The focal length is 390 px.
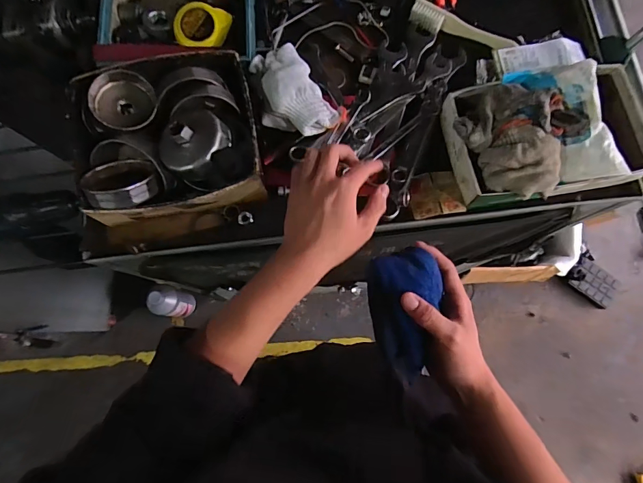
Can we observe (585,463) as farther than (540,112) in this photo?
Yes

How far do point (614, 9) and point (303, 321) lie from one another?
114.5cm

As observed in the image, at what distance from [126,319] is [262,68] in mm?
1347

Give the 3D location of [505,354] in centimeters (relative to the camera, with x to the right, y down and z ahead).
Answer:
(66.3, 40.4, 139.3)

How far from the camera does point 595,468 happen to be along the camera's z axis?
4.232 feet

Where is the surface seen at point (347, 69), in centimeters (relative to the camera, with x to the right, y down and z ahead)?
(3.7, -24.2, 54.5)

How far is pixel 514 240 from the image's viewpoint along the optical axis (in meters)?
0.56

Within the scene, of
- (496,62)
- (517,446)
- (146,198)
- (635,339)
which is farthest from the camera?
(635,339)

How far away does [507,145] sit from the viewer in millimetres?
434

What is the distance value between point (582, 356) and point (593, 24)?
49.06 inches

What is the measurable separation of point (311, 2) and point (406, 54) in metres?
0.17

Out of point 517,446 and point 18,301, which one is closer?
point 517,446

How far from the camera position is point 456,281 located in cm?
40.9

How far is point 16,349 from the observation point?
4.933ft

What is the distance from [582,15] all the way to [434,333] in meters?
0.52

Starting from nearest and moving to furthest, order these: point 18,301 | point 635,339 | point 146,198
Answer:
point 146,198 < point 18,301 < point 635,339

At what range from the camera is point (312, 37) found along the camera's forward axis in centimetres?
55.3

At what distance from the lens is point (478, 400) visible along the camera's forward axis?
374 mm

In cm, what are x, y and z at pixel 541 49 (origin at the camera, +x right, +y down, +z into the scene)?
(29.8, -26.0, 52.5)

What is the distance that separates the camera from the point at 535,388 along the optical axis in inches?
53.91

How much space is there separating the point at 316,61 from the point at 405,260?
0.33 meters

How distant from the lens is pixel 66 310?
102.3 cm
